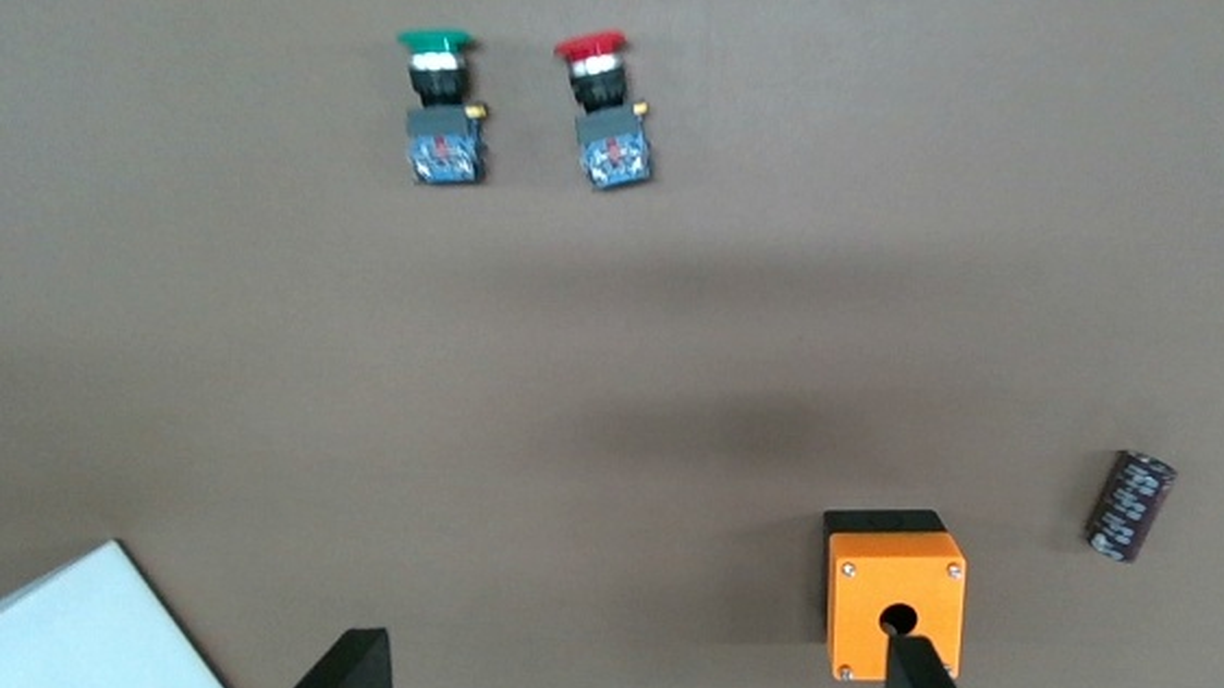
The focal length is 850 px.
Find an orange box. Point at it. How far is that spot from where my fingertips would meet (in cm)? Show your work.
Where the fingertips would meet: pixel (646, 656), depth: about 16.4 cm
Orange box: pixel (898, 569), depth: about 47.0 cm
Forward = object depth - fingertip depth = 47.0 - 16.4 = 30.6 cm
Right of the fingertips: about 12.0 cm
Down from the fingertips: about 6.3 cm
Total distance = sqrt(forward^2 + right^2 + down^2) = sqrt(30.6^2 + 12.0^2 + 6.3^2) = 33.5 cm
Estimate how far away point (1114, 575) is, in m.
0.534
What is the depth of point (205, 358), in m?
0.507
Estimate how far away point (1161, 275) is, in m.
0.484
